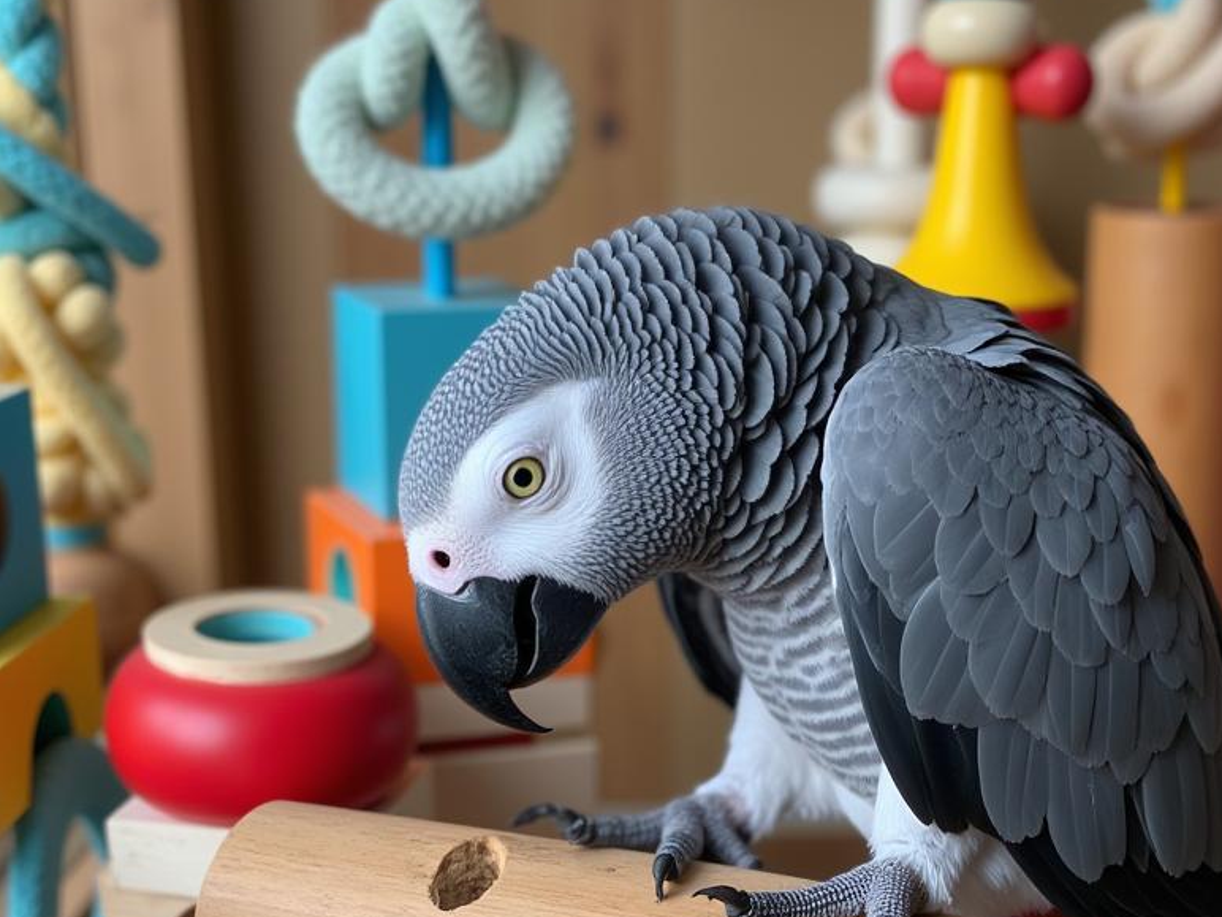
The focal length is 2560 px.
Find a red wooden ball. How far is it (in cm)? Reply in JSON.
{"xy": [260, 737], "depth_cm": 69.0}
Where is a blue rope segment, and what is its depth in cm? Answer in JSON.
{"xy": [37, 897], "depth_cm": 71.9}
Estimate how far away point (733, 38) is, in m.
0.971
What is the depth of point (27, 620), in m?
0.720
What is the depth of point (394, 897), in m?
0.602
